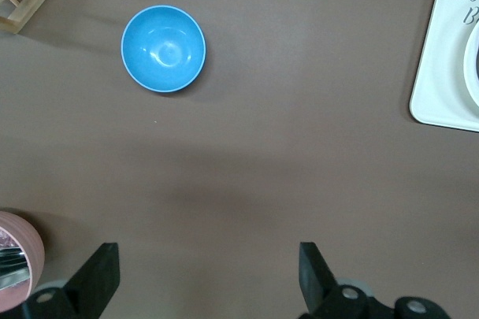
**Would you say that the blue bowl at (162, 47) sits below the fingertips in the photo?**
No.

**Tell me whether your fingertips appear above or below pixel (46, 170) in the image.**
Below.

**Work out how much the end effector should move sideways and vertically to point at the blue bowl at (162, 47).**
10.4 cm to the left, 17.6 cm up.

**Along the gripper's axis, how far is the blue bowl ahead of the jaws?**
About 36.8 cm.

